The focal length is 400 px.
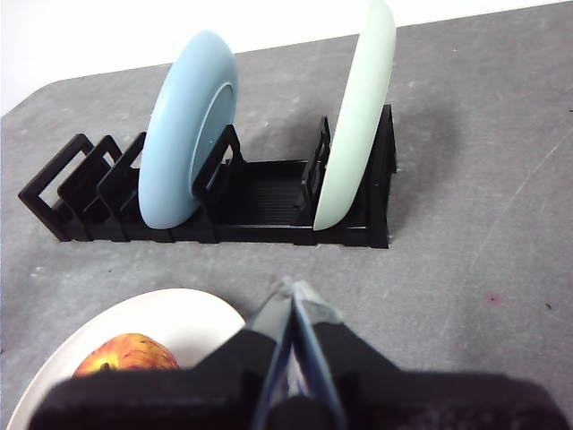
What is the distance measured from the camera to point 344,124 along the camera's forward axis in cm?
25.7

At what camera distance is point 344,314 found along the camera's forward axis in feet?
1.09

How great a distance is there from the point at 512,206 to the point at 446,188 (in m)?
0.06

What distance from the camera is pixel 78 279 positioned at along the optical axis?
0.44 meters

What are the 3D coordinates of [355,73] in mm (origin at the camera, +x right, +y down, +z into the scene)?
(39, -87, 253)

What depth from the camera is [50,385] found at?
33.4cm

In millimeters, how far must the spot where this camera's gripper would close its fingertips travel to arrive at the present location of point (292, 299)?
21

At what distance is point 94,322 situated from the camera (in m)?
0.36

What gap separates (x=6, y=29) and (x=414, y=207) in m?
0.96

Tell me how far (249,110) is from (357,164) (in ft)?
1.21

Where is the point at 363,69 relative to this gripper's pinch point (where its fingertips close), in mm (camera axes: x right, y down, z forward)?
(44, -116, 120)

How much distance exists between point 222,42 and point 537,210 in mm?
316

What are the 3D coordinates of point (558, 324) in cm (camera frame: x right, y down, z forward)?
(18.5, 7.8, 28.3)

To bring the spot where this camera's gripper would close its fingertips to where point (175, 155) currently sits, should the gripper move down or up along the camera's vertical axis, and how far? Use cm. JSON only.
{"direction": "up", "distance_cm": 7.2}

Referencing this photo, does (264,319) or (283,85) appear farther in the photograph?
(283,85)

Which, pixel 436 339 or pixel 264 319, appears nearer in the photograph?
pixel 264 319

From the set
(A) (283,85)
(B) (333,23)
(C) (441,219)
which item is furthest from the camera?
(B) (333,23)

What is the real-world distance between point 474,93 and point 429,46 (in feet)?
0.50

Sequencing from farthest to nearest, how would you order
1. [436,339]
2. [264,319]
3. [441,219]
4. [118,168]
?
[118,168] > [441,219] > [436,339] > [264,319]

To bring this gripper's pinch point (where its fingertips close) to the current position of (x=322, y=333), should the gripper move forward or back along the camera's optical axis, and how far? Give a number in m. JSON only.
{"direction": "back", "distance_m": 0.040}

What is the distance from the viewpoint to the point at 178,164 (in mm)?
329

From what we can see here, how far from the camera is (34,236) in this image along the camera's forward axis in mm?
519

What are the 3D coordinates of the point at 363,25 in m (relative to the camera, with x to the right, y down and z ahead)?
(0.045, -0.122, 0.262)

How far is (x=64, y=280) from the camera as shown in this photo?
448mm

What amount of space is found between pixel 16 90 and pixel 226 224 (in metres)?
0.89

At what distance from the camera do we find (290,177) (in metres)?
0.47

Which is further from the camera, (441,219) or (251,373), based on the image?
(441,219)
